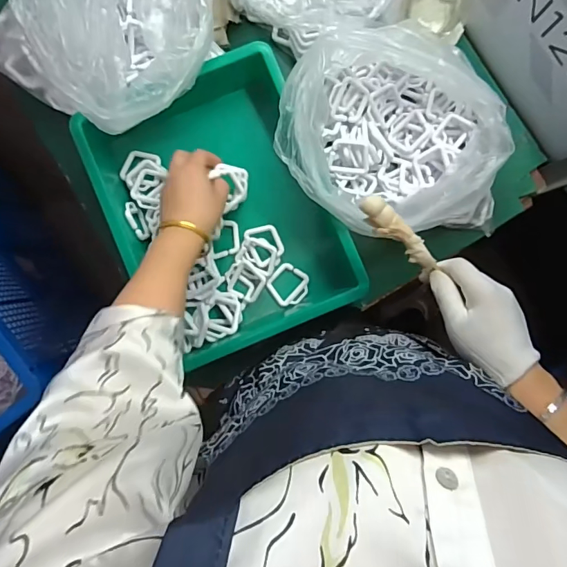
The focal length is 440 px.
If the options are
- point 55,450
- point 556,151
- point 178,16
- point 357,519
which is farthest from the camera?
point 556,151

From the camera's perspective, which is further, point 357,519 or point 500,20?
point 500,20

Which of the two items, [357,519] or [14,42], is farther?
[14,42]

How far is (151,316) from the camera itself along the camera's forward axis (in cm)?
40.3

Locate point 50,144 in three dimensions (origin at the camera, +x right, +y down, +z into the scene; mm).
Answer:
(-325, -198, 625)

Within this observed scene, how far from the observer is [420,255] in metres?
0.440

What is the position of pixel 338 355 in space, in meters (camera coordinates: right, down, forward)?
(0.050, 0.061, 0.394)

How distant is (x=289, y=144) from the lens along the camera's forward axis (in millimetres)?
502

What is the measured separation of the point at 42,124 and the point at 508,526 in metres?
0.682

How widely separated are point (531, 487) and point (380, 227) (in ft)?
0.864

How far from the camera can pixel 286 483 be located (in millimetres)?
225

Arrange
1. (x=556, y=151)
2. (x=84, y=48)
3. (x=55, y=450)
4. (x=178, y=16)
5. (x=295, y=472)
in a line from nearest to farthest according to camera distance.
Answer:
(x=295, y=472)
(x=55, y=450)
(x=84, y=48)
(x=178, y=16)
(x=556, y=151)

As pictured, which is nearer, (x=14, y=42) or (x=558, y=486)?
(x=558, y=486)

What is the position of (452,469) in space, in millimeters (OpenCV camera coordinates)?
(90, 96, 237)

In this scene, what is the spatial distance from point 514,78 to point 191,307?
1.792 feet

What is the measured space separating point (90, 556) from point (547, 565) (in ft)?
0.684

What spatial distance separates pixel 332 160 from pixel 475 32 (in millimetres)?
293

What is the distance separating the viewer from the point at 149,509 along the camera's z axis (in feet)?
0.955

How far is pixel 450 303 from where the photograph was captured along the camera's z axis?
42.6cm

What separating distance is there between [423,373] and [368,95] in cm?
36.9

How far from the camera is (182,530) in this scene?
211 millimetres

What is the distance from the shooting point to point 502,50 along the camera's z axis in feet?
1.843

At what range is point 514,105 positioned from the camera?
0.603 m
